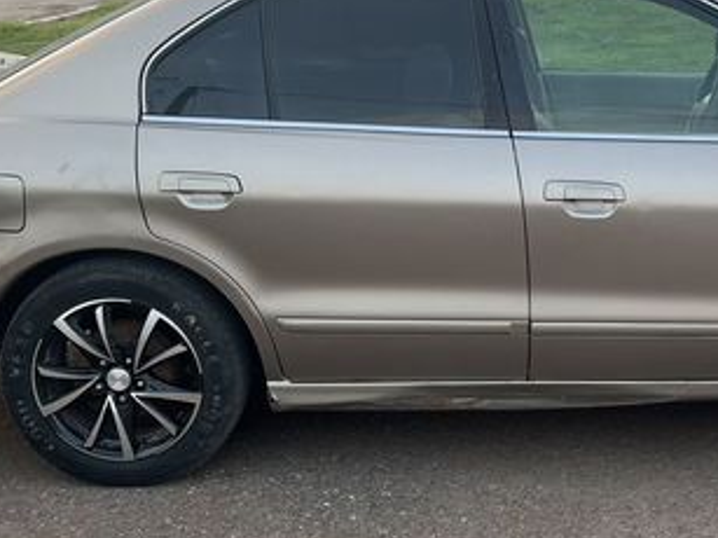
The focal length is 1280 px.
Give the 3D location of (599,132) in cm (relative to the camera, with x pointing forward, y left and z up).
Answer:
(369, -70, 40)

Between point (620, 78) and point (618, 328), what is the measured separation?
34.8 inches

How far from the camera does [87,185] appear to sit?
12.5ft

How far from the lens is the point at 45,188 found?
3838 millimetres

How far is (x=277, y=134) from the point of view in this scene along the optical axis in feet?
12.4

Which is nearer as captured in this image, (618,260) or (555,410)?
(618,260)

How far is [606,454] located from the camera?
4.02 metres

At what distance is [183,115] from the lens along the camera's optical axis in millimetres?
3871

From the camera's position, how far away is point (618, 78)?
4.05 metres

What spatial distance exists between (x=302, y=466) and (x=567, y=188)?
1.24 meters

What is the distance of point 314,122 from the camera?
12.5 ft

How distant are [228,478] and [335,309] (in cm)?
67

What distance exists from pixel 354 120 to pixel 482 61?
1.37 feet

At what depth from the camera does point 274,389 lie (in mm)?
3928

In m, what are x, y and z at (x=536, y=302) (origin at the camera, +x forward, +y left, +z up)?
(3.69, -0.52, -0.10)

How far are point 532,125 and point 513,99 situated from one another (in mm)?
100

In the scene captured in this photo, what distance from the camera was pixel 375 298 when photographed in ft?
12.4

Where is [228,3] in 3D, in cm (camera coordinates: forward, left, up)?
(393, 39, 80)

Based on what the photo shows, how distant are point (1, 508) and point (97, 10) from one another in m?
15.4
